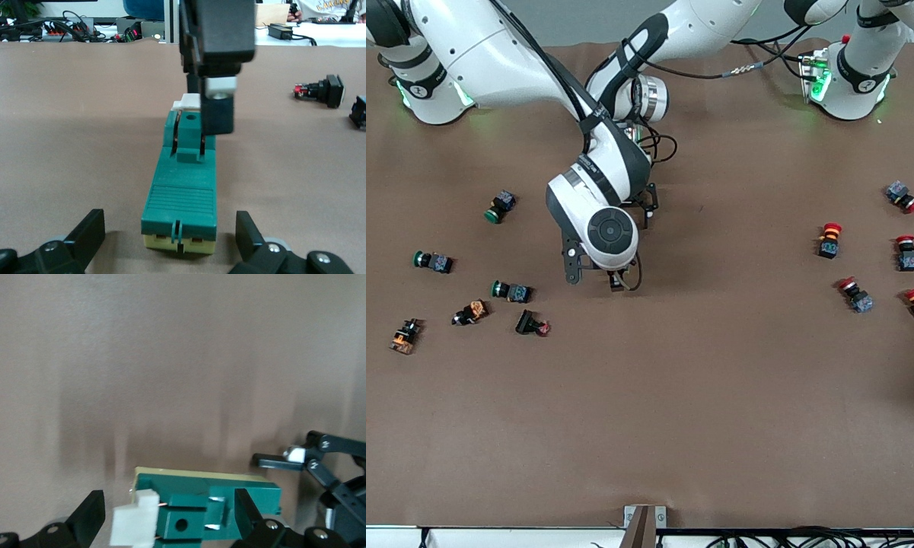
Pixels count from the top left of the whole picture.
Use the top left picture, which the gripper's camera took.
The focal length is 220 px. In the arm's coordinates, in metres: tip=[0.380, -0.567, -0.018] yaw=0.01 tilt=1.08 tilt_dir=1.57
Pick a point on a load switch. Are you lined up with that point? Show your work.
Load switch: at (183, 189)
Spot straight below the gripper: (170, 222)
Gap right in the picture ≈ 0.010 m
Gap up in the picture ≈ -0.002 m
Picture right, in the arm's axes = (cos(yaw), sin(yaw)) = (cos(0.01), sin(0.01)) = (1.000, 0.010)
Picture up, in the arm's axes = (-sin(yaw), cos(yaw)) = (-0.010, 1.000)
Move = gap right * picture right + gap up * picture up = 0.010 * (1.000, 0.010) + (-0.002) * (-0.010, 1.000) = (0.010, -0.002) m
New position = tip + move = (0.380, -0.567) + (0.010, -0.002) = (0.390, -0.569) m
Length of the move = sqrt(0.010^2 + (-0.002)^2) = 0.010 m
Lined up (within 0.02 m)? 0.010 < 0.02, so yes
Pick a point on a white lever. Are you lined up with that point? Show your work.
White lever: at (186, 102)
Spot straight below the gripper: (170, 222)
Gap right in the picture ≈ 0.012 m
Gap up in the picture ≈ 0.088 m
Picture right, in the arm's axes = (cos(yaw), sin(yaw)) = (cos(0.01), sin(0.01)) = (1.000, 0.010)
Picture up, in the arm's axes = (-sin(yaw), cos(yaw)) = (-0.010, 1.000)
Move = gap right * picture right + gap up * picture up = 0.012 * (1.000, 0.010) + 0.088 * (-0.010, 1.000) = (0.011, 0.088) m
New position = tip + move = (0.380, -0.567) + (0.011, 0.088) = (0.391, -0.479) m
Length of the move = sqrt(0.011^2 + 0.088^2) = 0.089 m
Lined up (within 0.02 m)? 0.089 >= 0.02, so no
